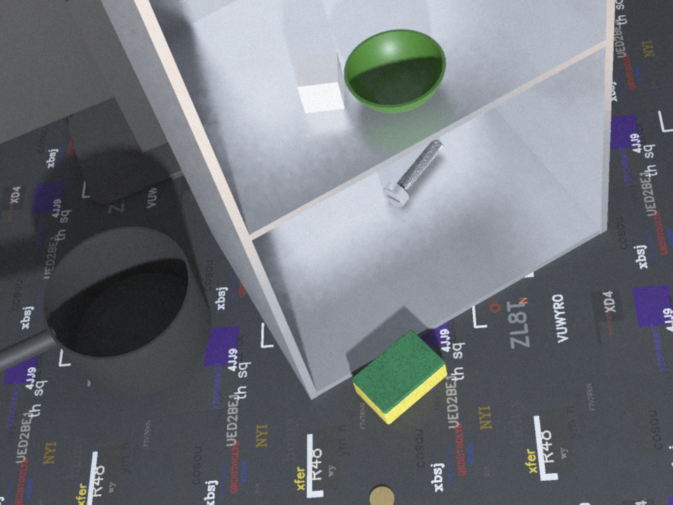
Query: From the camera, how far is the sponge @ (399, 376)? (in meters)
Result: 1.22 metres
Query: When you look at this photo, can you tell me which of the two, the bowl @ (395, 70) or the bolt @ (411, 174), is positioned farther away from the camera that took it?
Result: the bolt
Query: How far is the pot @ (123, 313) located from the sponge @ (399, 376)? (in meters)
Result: 0.35 metres
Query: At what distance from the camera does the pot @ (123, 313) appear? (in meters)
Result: 1.36 metres
